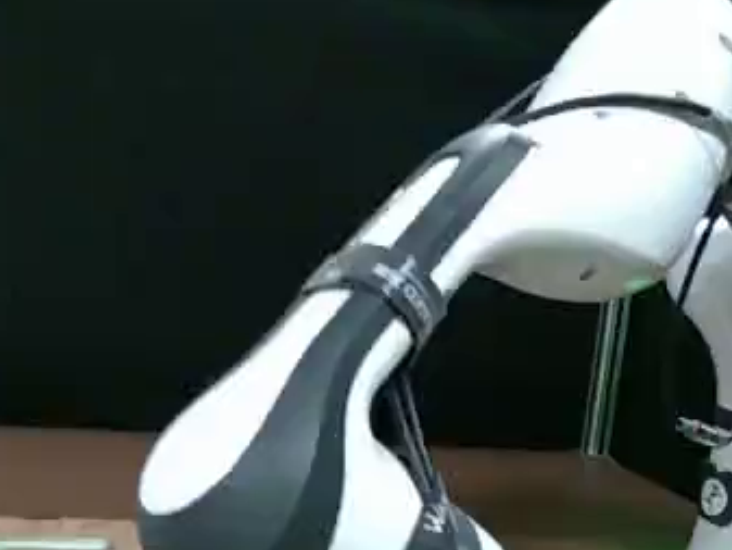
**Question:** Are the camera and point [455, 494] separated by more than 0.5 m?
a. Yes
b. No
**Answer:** a

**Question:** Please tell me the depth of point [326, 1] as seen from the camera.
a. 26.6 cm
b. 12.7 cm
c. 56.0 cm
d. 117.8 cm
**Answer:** d

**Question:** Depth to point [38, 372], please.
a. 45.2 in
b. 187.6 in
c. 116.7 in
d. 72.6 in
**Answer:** a

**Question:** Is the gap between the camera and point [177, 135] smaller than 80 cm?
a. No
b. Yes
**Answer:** a

